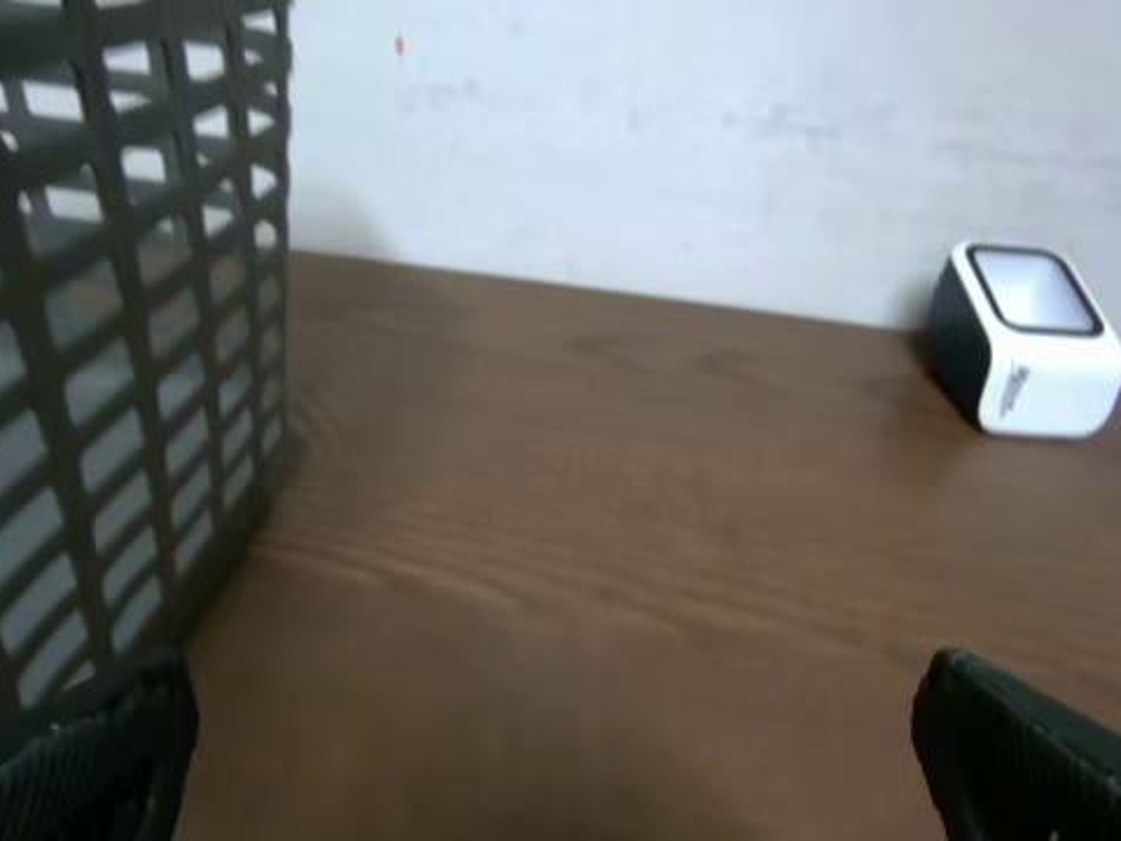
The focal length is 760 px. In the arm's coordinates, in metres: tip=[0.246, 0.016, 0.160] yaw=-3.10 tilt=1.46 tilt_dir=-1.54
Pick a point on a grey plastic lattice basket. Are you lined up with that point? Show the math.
Grey plastic lattice basket: pixel (43, 433)
Where the gripper would land if it went straight down: below the image
Gap right in the image ~ -0.118 m
Gap up in the image ~ 0.089 m
Image right, in the arm's axes = (cos(yaw), sin(yaw)) = (cos(-3.10), sin(-3.10)) = (-0.999, -0.042)
Image up, in the arm's axes = (-sin(yaw), cos(yaw)) = (0.042, -0.999)
Move = gap right * image right + gap up * image up = -0.118 * (-0.999, -0.042) + 0.089 * (0.042, -0.999) = (0.122, -0.084) m
Goal = tip + move = (0.246, 0.016) + (0.122, -0.084) = (0.368, -0.068) m
Distance to move = sqrt(0.122**2 + (-0.084)**2) = 0.148 m
Lined up (within 0.02 m)? 0.148 >= 0.02, so no
